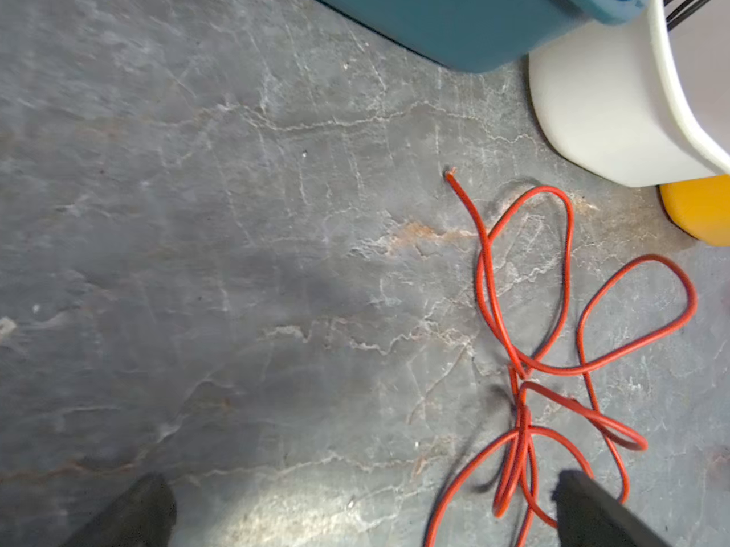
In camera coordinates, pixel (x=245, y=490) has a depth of 11 centimetres.
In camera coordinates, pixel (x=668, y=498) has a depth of 29 centimetres.
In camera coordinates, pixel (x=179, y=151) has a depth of 11 centimetres.
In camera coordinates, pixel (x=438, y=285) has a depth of 17 centimetres.
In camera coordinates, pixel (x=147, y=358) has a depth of 10 centimetres.
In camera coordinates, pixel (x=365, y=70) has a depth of 15 centimetres.
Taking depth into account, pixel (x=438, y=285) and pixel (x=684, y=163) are 15 centimetres apart.
